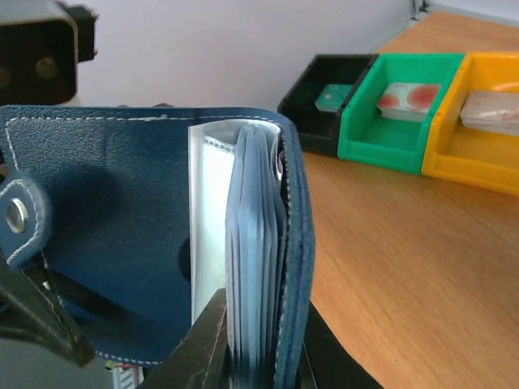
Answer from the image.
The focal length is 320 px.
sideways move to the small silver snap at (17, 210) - Left by 3.0in.
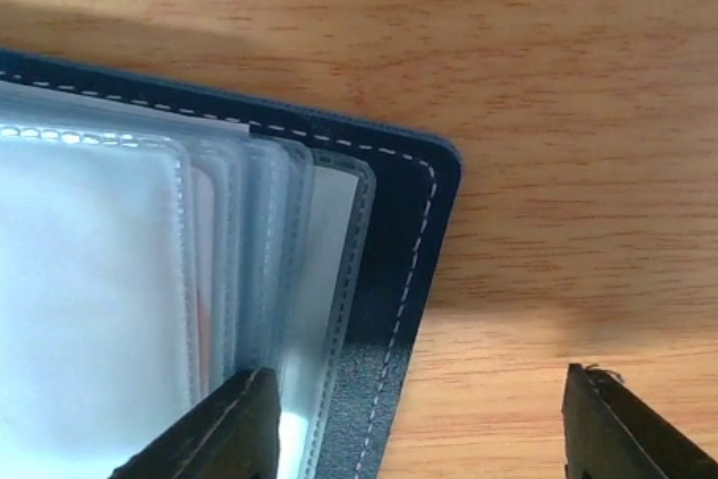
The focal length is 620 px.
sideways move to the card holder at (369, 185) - Left by 0.3in.
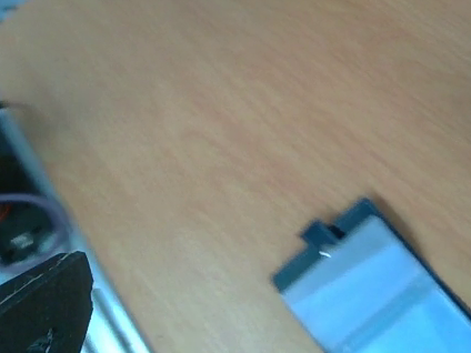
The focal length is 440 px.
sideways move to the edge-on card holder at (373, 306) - Right by 2.4in.
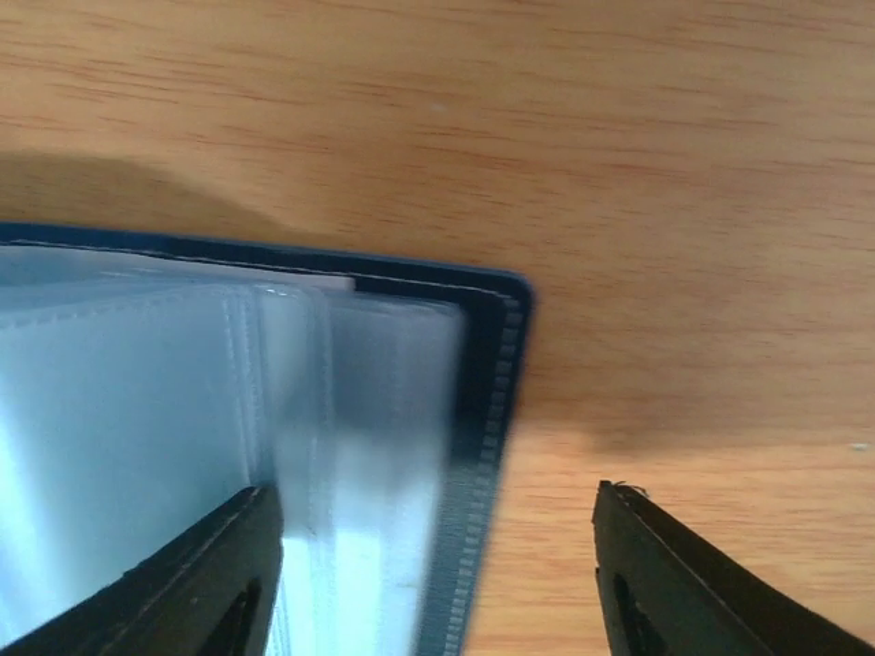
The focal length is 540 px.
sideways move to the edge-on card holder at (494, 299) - Right by 0.4in.
